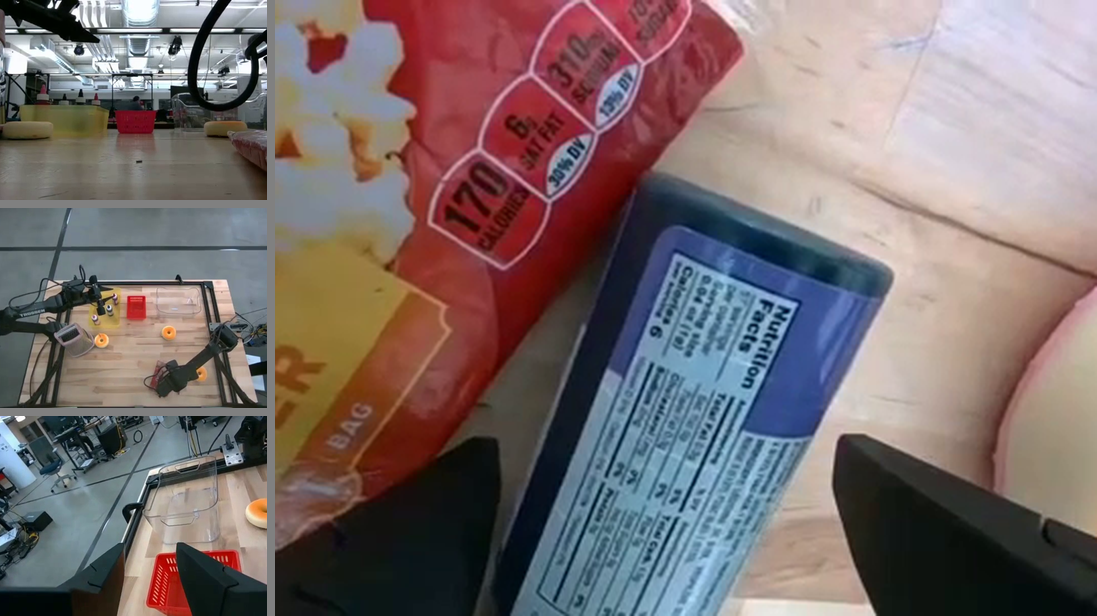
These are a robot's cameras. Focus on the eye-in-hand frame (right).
Input: Tell me whether the red butter-popcorn bag seen at column 275, row 244 is left or right of the end effector.
Output: left
Input: If I'm the end effector, what's the offset to the nutrition label seen at column 672, row 465 from my fingertips?
Output: left 4mm; up 16mm; back 26mm
